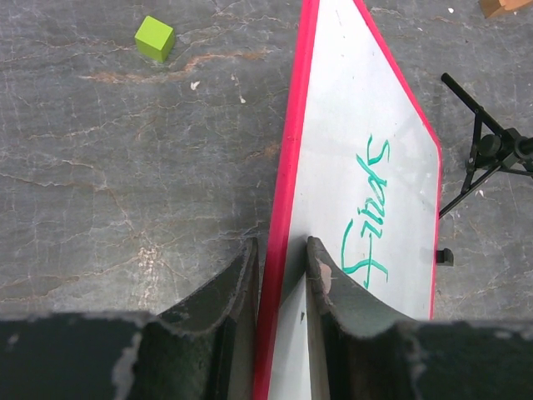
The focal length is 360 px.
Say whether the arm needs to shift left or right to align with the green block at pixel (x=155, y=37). Left for the green block at pixel (x=155, y=37).
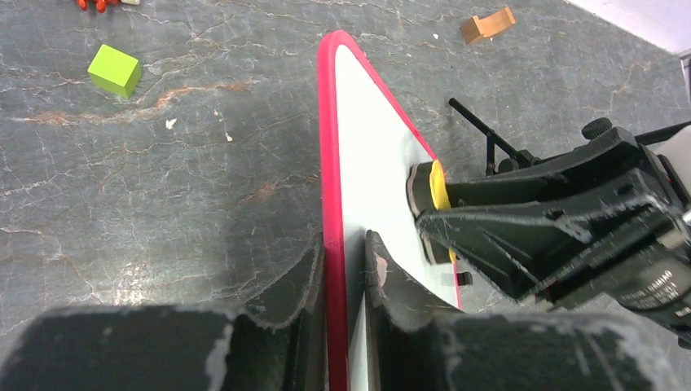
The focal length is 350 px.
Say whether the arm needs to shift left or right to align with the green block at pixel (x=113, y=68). Left for the green block at pixel (x=113, y=68).
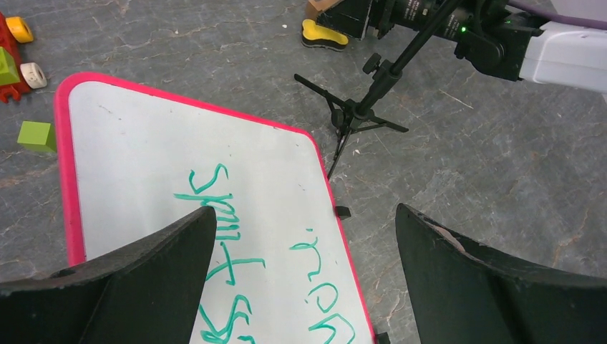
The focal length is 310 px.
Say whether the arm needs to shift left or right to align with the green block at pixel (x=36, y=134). Left for the green block at pixel (x=36, y=134).
